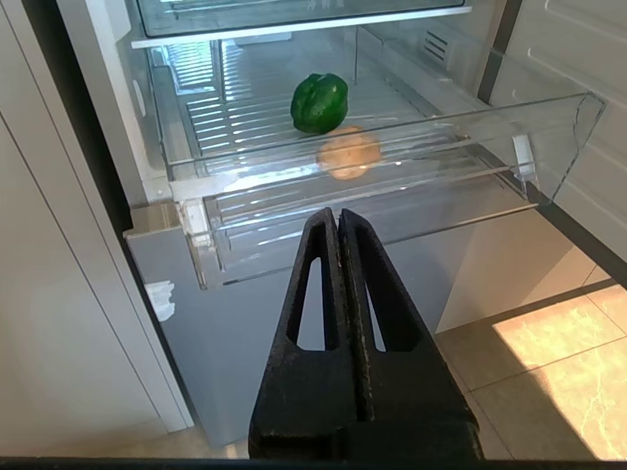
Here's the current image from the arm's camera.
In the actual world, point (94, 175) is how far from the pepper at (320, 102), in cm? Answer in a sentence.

Between point (94, 175) and the pepper at (320, 102), the distance is 33.0 cm.

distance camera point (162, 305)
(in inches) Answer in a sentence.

The distance from the camera to point (162, 305) is 25.9 in.

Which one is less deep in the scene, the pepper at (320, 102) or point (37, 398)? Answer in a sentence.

Looking at the pepper at (320, 102) and point (37, 398), what sits nearer the lens is the pepper at (320, 102).

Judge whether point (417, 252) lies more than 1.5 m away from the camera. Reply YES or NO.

NO

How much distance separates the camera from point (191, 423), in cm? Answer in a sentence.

The depth of point (191, 423) is 111.5 cm.

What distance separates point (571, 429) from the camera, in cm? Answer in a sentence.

Relative to the camera, point (571, 429) sits at a depth of 113.4 cm.

